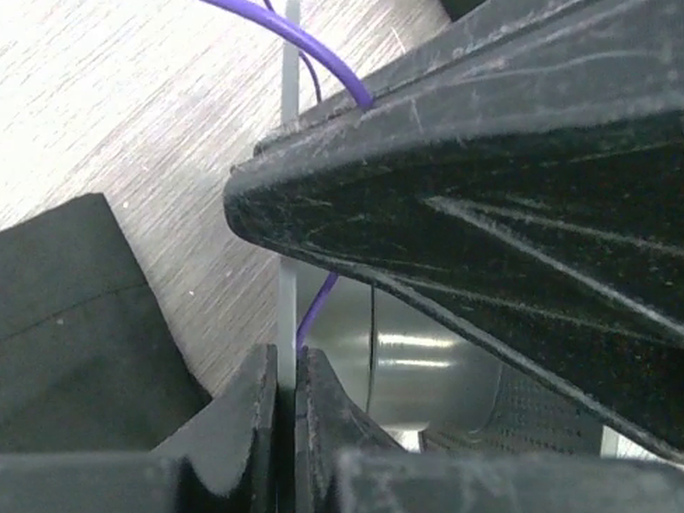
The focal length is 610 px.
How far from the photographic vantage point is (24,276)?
0.272 meters

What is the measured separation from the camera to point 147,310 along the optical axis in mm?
278

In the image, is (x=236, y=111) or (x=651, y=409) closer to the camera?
(x=651, y=409)

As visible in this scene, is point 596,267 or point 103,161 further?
point 103,161

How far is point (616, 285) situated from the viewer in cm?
7.6

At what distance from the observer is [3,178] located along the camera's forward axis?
29.6cm

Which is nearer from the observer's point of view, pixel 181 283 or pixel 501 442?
pixel 501 442

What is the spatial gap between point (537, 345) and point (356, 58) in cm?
30.7

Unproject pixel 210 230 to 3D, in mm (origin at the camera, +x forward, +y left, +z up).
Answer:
(315, 69, 13)

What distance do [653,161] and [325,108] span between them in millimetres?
48

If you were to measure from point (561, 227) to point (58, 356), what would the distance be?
24.7cm

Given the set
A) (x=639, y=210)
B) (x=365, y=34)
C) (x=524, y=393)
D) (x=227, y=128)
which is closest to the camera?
(x=639, y=210)

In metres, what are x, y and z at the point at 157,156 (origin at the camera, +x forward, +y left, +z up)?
(0.320, 0.099, 0.054)

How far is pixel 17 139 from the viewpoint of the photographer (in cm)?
30.4

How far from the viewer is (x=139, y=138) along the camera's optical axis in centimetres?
32.1

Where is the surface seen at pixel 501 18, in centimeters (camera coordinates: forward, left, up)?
(7.2, -1.8, 2.7)

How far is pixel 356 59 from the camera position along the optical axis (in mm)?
369

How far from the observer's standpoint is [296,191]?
0.085 m

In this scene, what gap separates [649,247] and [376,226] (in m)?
0.034

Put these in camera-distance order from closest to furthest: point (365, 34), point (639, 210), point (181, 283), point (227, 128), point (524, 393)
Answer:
point (639, 210) → point (524, 393) → point (181, 283) → point (227, 128) → point (365, 34)

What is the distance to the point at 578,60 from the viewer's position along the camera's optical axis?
0.193 feet

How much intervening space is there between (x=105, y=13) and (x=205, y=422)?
0.315m

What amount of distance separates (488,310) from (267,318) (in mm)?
222
